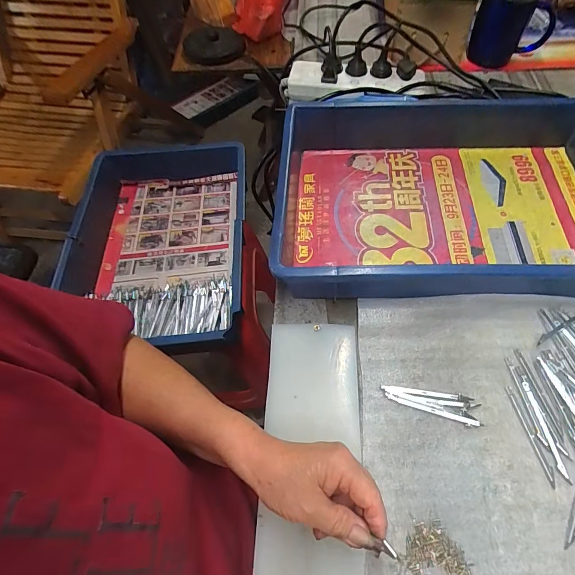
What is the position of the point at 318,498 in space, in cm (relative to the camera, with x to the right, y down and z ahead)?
(2.4, 15.0, 24.1)

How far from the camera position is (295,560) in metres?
0.281

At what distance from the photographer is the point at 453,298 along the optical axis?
37.6cm

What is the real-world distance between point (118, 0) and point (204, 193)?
67.3cm

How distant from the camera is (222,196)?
0.740 metres

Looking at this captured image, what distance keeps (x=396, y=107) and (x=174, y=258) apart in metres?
0.446

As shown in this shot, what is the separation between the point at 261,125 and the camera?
4.778ft

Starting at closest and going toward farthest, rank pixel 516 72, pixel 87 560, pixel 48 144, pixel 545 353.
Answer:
pixel 87 560 < pixel 545 353 < pixel 516 72 < pixel 48 144

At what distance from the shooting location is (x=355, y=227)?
17.80 inches

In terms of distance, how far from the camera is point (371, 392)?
35.1 cm

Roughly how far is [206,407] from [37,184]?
3.095ft

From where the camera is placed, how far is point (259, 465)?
261 millimetres

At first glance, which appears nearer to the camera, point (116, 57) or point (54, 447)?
point (54, 447)

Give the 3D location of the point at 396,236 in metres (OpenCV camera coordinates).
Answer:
(0.142, -0.064, 0.439)

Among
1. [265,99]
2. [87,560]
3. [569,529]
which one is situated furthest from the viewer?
[265,99]

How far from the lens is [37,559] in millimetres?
170

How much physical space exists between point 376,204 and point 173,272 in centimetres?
37.9

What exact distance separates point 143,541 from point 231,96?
171.1 cm

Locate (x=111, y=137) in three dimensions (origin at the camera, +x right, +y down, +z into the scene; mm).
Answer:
(-481, -417, 1081)

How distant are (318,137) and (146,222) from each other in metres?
0.385

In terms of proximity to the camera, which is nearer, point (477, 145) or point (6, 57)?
point (477, 145)

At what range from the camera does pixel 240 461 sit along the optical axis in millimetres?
267

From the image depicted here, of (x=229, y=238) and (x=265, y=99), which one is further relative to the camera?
(x=265, y=99)
